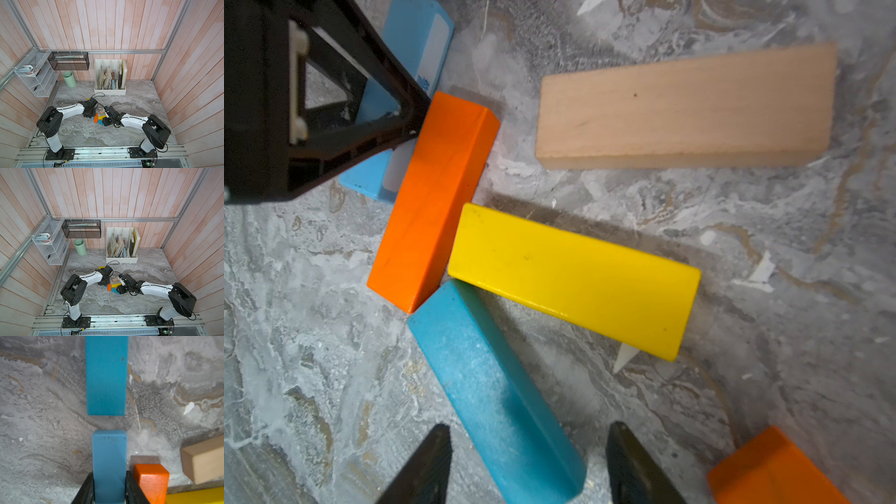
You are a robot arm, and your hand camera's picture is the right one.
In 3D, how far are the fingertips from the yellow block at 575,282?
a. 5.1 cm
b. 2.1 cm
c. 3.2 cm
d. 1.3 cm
a
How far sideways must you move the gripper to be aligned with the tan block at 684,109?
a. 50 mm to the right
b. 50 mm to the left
a
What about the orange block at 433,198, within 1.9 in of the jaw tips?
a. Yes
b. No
b
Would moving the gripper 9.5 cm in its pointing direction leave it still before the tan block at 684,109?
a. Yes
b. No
b
